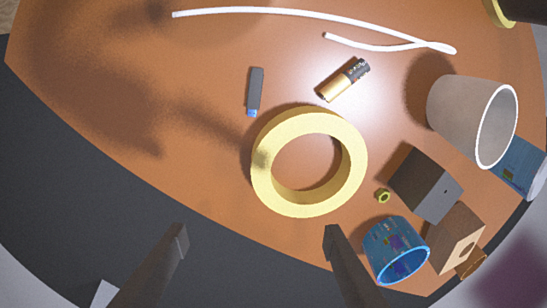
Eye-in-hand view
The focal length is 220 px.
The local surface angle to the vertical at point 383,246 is 1°.
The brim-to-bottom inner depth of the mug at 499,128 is 7.5 cm.
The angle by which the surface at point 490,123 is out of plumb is 4°.
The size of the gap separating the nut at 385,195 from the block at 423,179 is 0.6 cm.
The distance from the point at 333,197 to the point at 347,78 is 11.4 cm.
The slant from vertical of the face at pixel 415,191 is 0°.
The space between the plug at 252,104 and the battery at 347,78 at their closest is 4.9 cm.
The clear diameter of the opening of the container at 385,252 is 7.4 cm.
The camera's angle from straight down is 26°.
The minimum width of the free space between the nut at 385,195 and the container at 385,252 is 4.1 cm.
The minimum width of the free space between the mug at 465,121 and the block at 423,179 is 2.5 cm.
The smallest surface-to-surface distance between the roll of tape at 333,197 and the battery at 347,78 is 0.6 cm.
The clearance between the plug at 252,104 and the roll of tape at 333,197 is 1.2 cm.
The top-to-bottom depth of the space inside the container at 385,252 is 6.0 cm.
